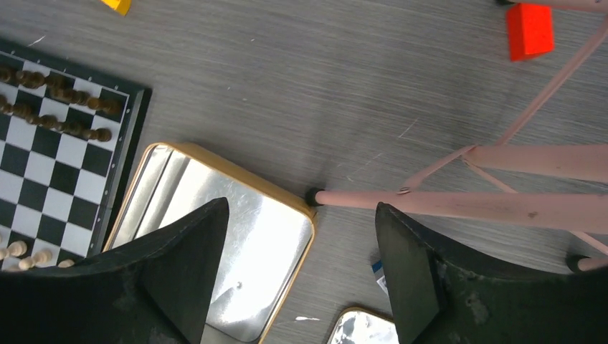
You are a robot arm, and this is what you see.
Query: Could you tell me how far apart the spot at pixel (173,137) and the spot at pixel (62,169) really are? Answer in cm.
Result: 13.0cm.
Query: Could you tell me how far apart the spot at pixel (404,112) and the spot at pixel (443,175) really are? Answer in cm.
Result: 7.9cm.
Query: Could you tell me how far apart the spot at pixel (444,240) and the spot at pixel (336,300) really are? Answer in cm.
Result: 28.1cm.
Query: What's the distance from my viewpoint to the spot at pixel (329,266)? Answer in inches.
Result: 13.6in.
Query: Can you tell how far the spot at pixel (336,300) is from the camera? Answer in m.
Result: 0.349m.
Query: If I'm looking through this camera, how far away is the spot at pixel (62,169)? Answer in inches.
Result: 13.7in.
